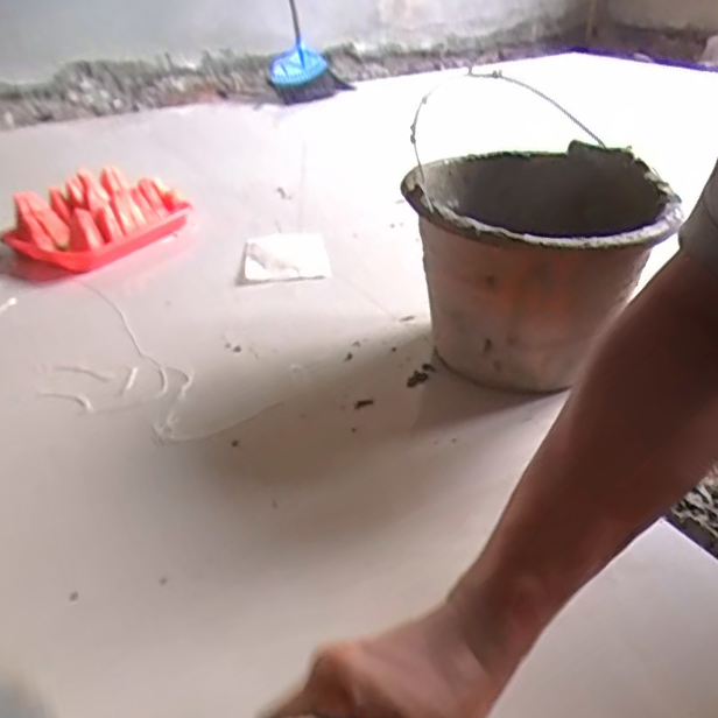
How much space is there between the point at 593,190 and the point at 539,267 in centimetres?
18.0

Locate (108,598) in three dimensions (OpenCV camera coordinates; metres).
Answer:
(-0.184, 0.176, 0.488)

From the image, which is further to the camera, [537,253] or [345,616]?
[537,253]

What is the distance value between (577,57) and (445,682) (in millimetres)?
2655

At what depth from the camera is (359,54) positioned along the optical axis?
2.22 metres

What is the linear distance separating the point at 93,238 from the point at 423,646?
902mm

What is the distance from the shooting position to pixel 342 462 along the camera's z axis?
60.3cm

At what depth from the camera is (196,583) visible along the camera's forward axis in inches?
19.50

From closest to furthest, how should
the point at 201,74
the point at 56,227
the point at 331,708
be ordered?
the point at 331,708 → the point at 56,227 → the point at 201,74

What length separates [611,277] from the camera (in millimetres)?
577

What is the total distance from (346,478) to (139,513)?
178mm

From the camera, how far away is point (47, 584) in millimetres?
494

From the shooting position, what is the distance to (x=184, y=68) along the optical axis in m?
2.03

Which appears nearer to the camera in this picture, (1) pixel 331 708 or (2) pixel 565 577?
(1) pixel 331 708

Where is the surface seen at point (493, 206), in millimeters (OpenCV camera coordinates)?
(149, -168, 734)

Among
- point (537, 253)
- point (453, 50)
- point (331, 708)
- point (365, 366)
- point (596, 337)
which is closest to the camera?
point (331, 708)

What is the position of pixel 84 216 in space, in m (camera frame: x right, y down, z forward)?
(-0.406, -0.211, 0.980)

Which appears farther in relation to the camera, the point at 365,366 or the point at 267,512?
the point at 365,366

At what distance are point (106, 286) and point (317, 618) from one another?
72.8 cm

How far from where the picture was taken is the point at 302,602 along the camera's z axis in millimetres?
480

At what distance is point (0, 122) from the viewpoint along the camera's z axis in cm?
223.1

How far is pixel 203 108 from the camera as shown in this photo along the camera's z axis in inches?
79.41

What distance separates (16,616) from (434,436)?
368 millimetres
